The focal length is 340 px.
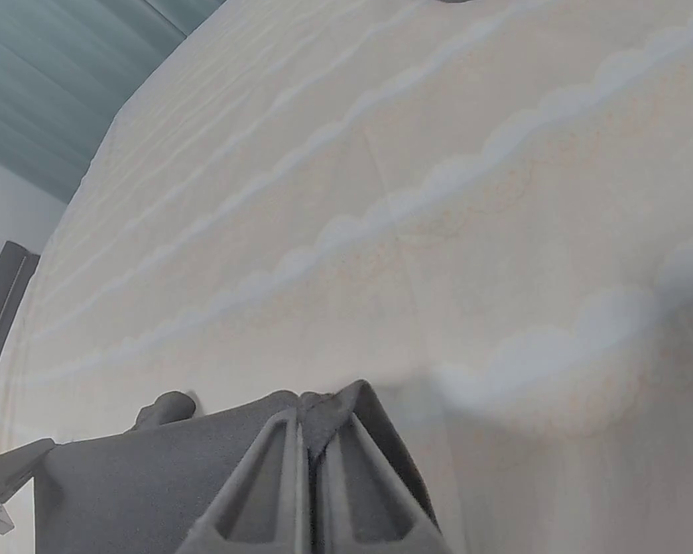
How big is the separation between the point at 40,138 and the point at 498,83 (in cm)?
237.4

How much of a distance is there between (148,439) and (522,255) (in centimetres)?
17.3

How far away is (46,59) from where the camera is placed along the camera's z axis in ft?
3.465

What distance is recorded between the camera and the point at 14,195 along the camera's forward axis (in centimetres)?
159.0

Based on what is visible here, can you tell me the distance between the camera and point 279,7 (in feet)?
1.282

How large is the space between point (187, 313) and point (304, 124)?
143 mm

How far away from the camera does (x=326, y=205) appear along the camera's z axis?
16.7 centimetres

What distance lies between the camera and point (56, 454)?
18.1 centimetres

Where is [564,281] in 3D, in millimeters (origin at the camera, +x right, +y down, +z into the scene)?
(66, 3, 97)

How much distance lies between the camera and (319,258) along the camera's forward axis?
0.510 feet

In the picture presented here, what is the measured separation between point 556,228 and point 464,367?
2.08 inches

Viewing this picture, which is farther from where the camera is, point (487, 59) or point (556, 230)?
point (487, 59)

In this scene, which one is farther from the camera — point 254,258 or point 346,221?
point 254,258

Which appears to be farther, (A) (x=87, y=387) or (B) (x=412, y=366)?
(A) (x=87, y=387)

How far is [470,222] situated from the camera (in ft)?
0.397

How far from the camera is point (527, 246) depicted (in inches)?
4.20

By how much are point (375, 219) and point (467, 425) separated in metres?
0.087

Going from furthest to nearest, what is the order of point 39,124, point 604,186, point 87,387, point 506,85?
1. point 39,124
2. point 87,387
3. point 506,85
4. point 604,186

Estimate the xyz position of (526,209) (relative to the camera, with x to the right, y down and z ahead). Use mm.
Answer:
(62, -22, 111)

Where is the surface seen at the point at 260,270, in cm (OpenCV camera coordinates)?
(-4.4, -0.3, 17.5)

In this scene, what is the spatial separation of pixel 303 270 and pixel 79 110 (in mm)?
2013

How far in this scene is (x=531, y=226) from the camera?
10.8 cm

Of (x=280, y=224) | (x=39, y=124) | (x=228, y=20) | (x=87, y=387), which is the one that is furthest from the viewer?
(x=39, y=124)
